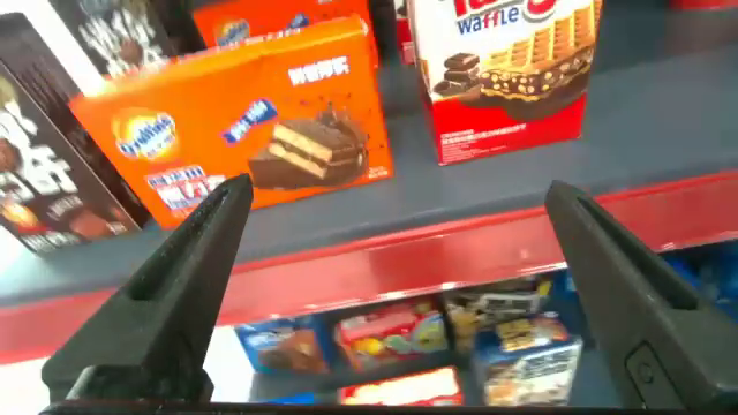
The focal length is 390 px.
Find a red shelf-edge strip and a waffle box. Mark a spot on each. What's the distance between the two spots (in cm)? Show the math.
Red shelf-edge strip: at (382, 263), depth ≈ 22.4 cm
Waffle box: at (506, 69), depth ≈ 22.1 cm
Gap across the image ≈ 13.3 cm
Depth gap = 22.4 − 22.1 = 0.3 cm
Total distance = √(gap across the image² + depth gap²) = √(13.3² + 0.3²) = 13.3 cm
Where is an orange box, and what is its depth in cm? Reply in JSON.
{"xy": [265, 127], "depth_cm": 23.1}
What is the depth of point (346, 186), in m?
0.264
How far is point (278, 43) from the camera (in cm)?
20.8
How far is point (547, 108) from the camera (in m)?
0.240
